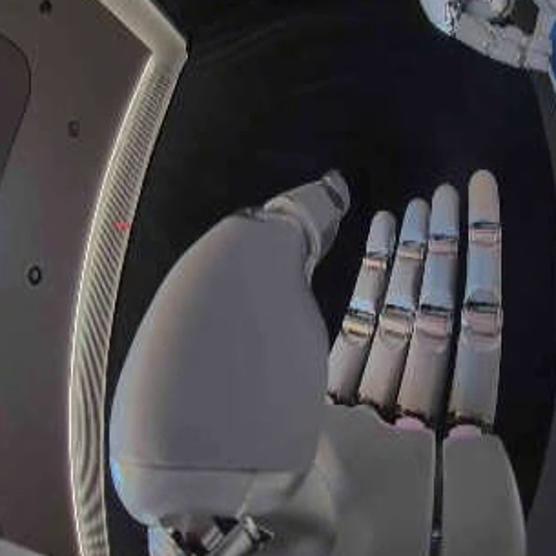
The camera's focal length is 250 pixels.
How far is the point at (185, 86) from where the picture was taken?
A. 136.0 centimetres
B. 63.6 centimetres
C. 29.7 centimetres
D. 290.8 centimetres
A.
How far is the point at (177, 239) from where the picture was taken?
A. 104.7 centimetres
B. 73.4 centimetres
A.
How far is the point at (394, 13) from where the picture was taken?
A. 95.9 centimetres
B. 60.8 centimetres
B.
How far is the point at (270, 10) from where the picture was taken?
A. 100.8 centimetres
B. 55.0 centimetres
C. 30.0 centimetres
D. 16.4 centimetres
A.
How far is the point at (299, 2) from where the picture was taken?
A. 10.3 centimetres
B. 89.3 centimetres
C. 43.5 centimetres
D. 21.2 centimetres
B.
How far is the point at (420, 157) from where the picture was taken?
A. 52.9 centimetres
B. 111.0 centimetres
A.
